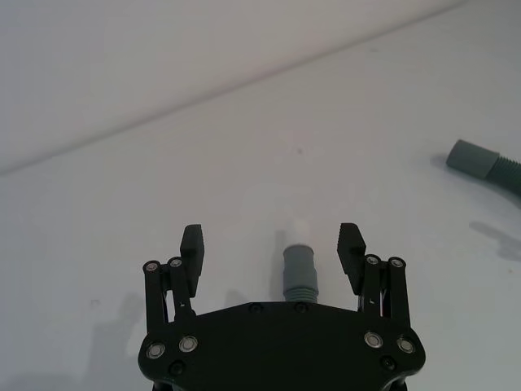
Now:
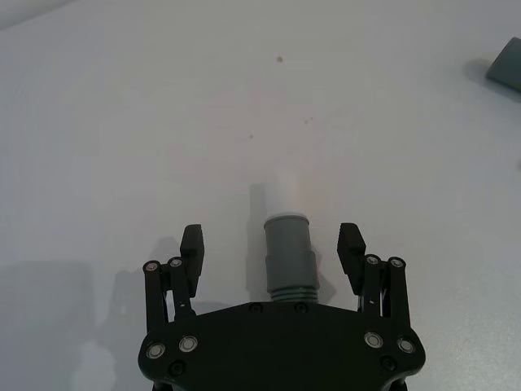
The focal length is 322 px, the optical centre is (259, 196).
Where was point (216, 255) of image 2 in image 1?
[252, 279]
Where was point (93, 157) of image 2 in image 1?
[178, 215]
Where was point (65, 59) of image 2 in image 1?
[165, 158]
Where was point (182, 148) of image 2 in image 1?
[235, 212]
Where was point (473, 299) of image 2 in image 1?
[438, 323]
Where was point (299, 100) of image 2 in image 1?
[314, 185]
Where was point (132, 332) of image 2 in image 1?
hidden
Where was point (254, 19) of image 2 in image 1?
[287, 134]
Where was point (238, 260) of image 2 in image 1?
[267, 283]
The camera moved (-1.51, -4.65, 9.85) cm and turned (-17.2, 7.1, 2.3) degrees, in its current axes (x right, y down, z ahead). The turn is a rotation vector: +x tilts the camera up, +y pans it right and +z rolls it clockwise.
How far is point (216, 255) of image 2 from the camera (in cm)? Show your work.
In image 1: (252, 279)
Lens distortion: small
With the camera's turn undone = (252, 279) rotated by (17.2, -7.1, -2.3) degrees = (214, 182)
Disparity in y = 182 − 255 = -73 px
Pixels from centre = 182 − 196 = -14 px
Depth = (focal length × move down − pixels from centre × move ahead) / disparity = (322 × (-4.65) − (-14) × 9.85) / (-73) = (-1497.3 − (-137.9)) / (-73) = -1359.4 / (-73) = 18.6 cm
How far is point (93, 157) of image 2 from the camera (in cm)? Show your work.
In image 1: (178, 215)
Lens distortion: small
With the camera's turn undone = (178, 215) rotated by (17.2, -7.1, -2.3) degrees = (130, 120)
Disparity in x = 130 − 93 = 37 px
Pixels from centre = 130 − 259 = -129 px
Depth = (focal length × move right − pixels from centre × move ahead) / disparity = (322 × (-1.51) − (-129) × 9.85) / 37 = (-486.22 − (-1270.65)) / 37 = 784.43 / 37 = 21.2 cm
